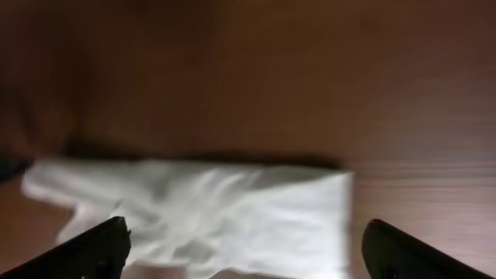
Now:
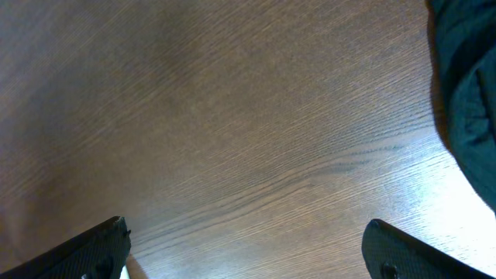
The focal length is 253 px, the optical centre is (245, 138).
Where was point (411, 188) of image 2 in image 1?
out of view
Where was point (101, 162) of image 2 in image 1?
[244, 58]
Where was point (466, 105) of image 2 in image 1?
out of view
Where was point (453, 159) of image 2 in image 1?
out of view
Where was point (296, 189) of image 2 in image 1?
[490, 184]
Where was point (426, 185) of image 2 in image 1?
out of view
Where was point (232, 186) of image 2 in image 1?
[405, 150]
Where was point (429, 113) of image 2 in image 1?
out of view
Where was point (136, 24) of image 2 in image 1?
out of view
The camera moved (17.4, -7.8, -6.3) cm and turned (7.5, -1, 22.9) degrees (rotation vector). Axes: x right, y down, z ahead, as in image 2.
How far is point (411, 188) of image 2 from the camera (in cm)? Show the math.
Match in image 1: out of view, so can't triangulate
Depth by eye ~ 25.6 cm
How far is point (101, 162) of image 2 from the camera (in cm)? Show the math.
Match in image 1: (244, 58)
Lens distortion: small
With the camera's turn undone = (244, 58) rotated by (-7.5, 1, -22.9) degrees = (225, 98)
Disparity in x = 225 - 101 = 124 px
Pixels from centre = 225 - 245 = -20 px
Depth = (focal length * move right - pixels from centre * move ahead) / disparity = (253 * 17.4 - (-20) * (-6.3)) / 124 = (4402.2 - 126) / 124 = 4276.2 / 124 = 34.5 cm
